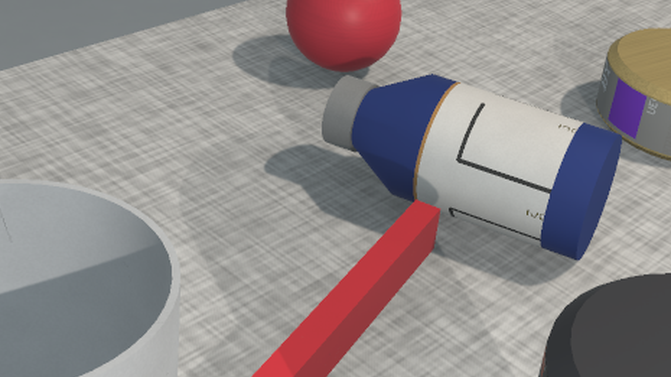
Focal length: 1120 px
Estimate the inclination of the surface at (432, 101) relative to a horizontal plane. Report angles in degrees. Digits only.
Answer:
24
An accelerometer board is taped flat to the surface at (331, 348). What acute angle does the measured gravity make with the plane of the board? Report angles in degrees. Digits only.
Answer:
0
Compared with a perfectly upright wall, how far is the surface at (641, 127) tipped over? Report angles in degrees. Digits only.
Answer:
0
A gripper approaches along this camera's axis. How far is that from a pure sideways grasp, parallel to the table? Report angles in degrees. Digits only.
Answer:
34
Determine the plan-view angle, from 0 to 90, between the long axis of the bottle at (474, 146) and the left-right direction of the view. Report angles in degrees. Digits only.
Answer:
27
